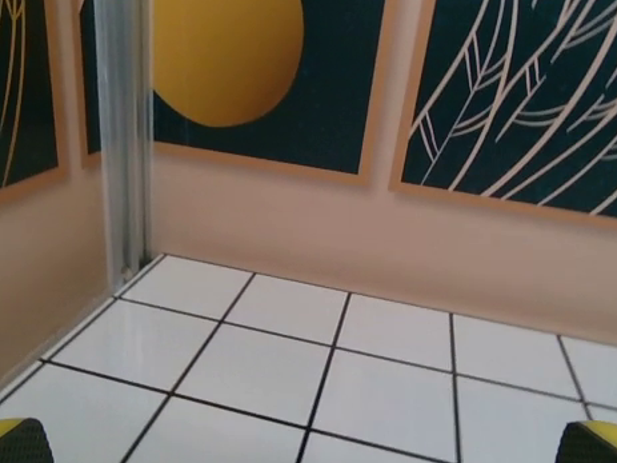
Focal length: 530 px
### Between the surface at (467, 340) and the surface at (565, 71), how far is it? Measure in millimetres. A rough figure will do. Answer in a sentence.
It comes to 243 mm.

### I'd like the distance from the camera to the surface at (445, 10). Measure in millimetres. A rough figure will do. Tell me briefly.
Maybe 449 mm.

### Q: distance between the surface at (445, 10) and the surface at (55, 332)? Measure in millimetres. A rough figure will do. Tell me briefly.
Straight line: 436 mm.

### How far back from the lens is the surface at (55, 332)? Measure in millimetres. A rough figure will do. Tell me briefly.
456 mm from the camera.

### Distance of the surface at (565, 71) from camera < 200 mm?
no

